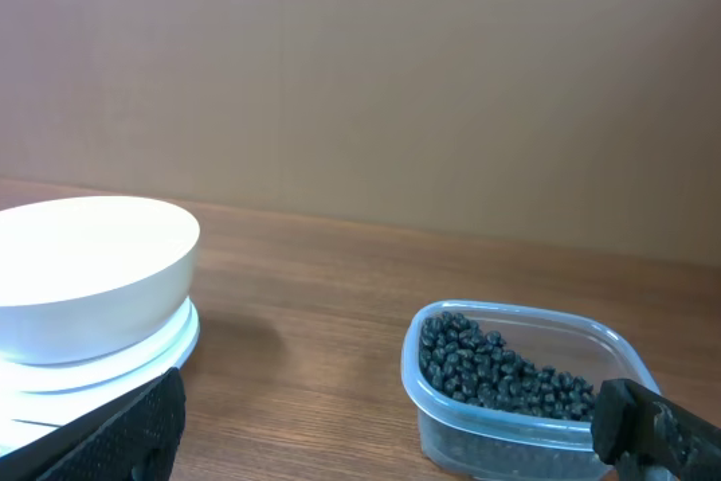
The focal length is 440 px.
the bowl at pixel (83, 259) distance from fingertips (centimetres):
38.6
